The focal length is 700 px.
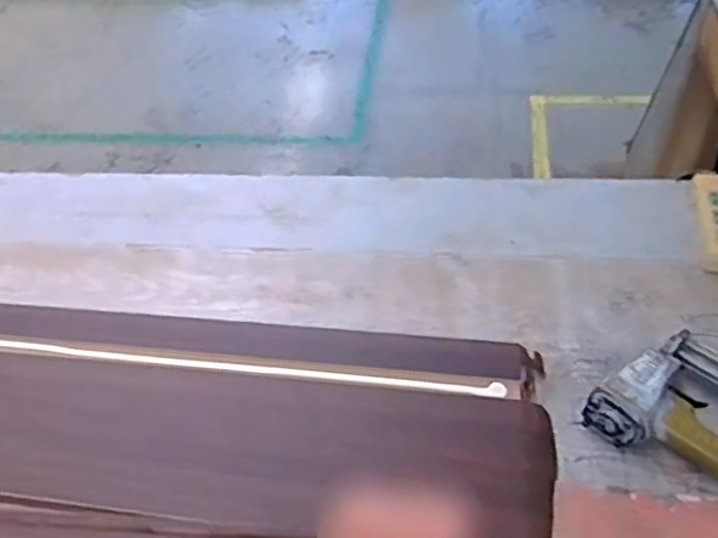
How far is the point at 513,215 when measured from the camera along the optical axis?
1.030 meters

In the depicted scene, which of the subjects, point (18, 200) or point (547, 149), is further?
point (547, 149)

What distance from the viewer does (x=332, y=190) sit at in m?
1.097

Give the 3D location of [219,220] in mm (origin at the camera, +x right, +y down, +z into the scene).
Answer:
(-211, -74, 1048)

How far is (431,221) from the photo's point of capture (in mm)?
1048

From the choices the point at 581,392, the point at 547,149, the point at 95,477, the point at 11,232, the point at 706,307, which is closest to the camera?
the point at 95,477

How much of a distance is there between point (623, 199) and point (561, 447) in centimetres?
44.5

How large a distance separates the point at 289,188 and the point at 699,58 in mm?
1055

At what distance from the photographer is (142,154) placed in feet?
8.578

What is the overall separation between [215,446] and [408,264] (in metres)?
0.373

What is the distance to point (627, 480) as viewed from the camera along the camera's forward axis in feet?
2.430

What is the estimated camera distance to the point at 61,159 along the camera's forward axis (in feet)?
8.510

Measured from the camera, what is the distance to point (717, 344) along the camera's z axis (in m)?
0.863

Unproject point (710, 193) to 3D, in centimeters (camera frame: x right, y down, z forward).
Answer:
(48.4, -10.4, 102.7)

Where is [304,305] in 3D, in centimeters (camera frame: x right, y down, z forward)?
(-7.2, 4.8, 91.6)

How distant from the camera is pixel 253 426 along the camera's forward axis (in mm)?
749

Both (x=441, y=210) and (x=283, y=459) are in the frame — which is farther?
(x=441, y=210)

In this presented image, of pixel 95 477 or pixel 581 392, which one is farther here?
pixel 581 392

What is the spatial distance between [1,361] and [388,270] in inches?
20.01

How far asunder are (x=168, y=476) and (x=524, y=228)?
1.936 feet

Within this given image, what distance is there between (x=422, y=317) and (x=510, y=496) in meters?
0.254

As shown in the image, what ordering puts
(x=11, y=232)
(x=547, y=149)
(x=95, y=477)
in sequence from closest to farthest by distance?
(x=95, y=477) → (x=11, y=232) → (x=547, y=149)

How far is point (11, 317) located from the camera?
90.2 centimetres
